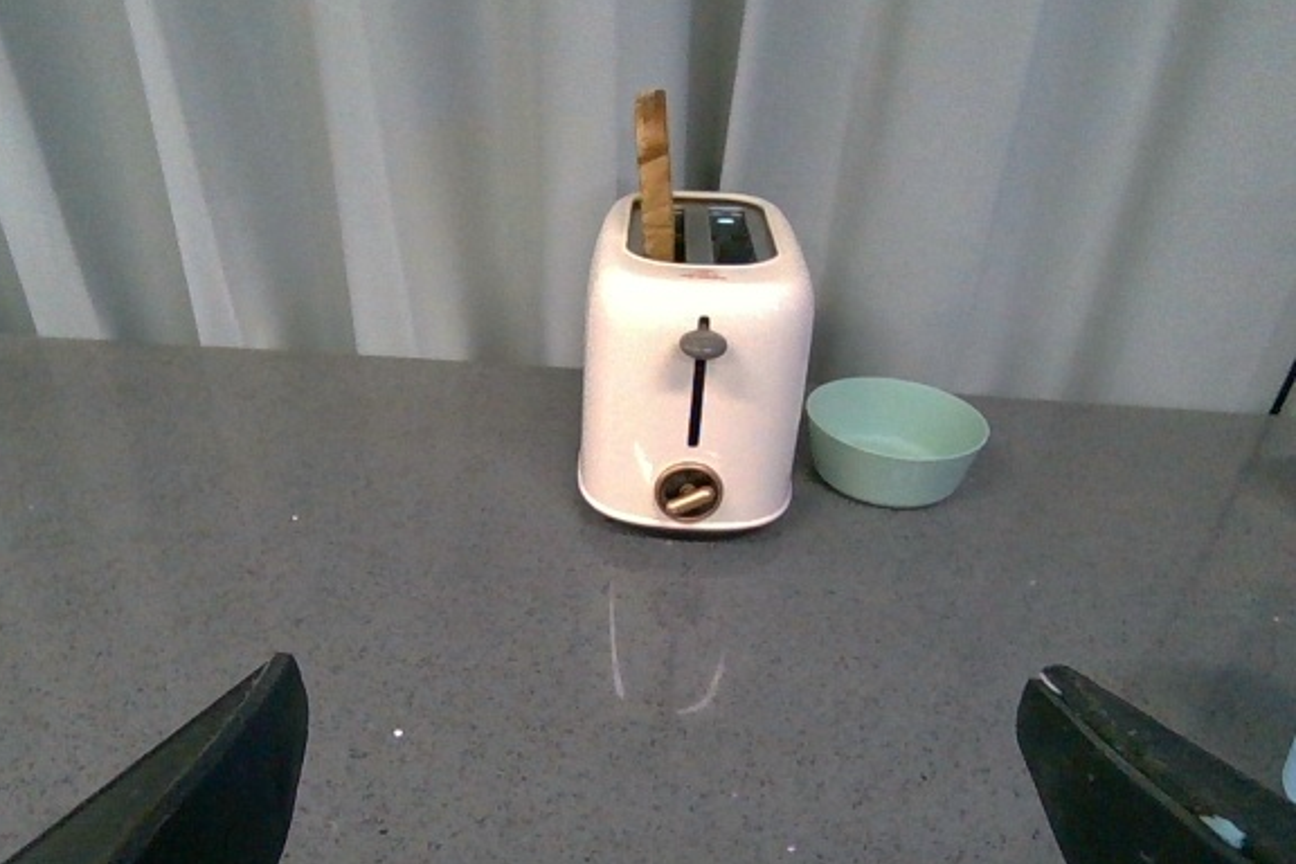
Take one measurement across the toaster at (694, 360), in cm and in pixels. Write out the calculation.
Physical size ≈ 12.4 cm
Opposite edges: (586, 354), (806, 368)
Size in pixels = √((806 - 586)² + (368 - 354)²) = 220 px
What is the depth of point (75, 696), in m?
0.439
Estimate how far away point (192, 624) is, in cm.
48.7
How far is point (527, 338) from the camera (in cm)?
78.6
